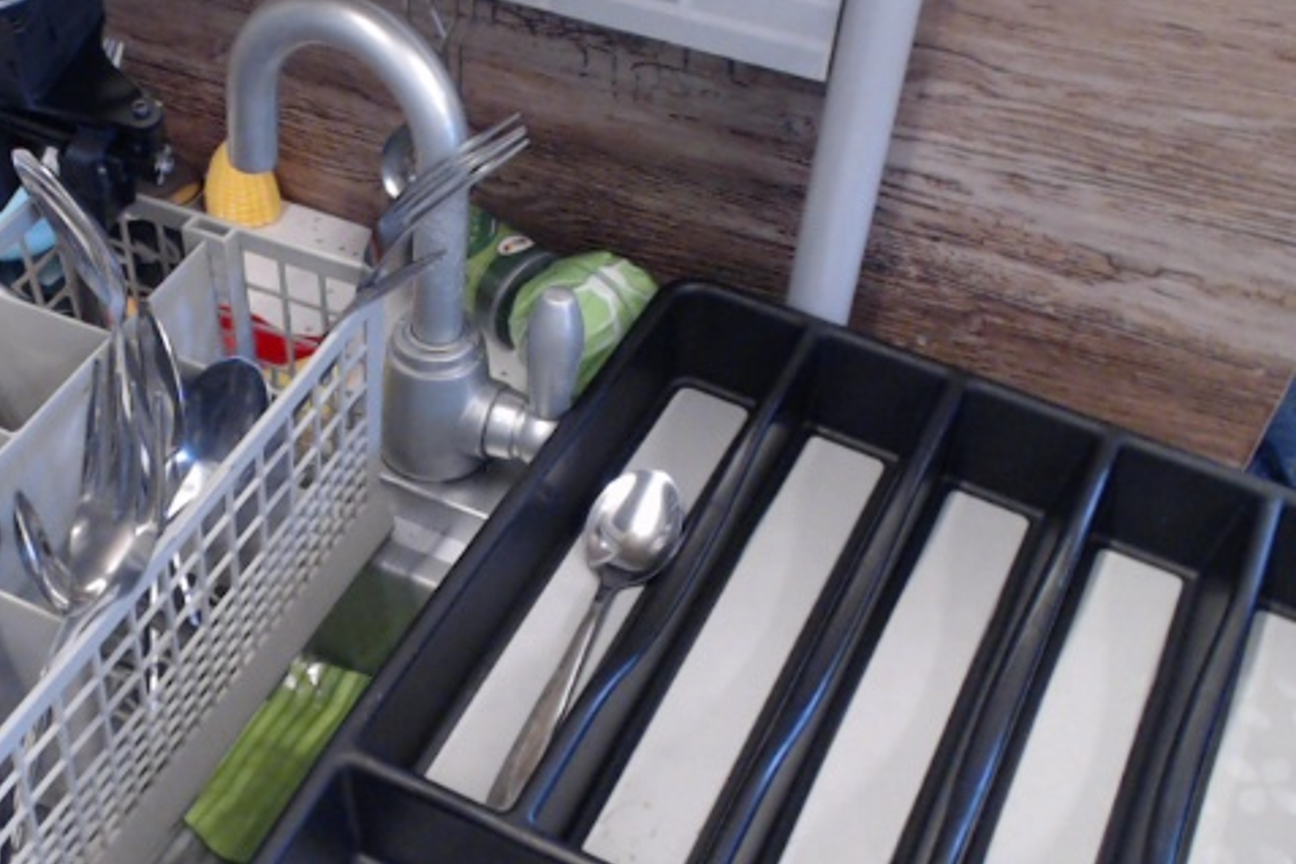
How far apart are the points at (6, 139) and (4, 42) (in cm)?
7.9
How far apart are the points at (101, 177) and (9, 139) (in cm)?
6.2
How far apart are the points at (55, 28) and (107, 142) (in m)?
0.039
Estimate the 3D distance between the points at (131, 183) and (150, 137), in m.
0.046
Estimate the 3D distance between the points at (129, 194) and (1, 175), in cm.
4.8
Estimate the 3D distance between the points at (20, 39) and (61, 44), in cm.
2.4
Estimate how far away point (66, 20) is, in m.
0.529
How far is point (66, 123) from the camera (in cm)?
55.2
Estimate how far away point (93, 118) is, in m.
0.530
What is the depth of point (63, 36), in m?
0.531
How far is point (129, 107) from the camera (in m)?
0.531
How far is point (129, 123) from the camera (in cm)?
52.8
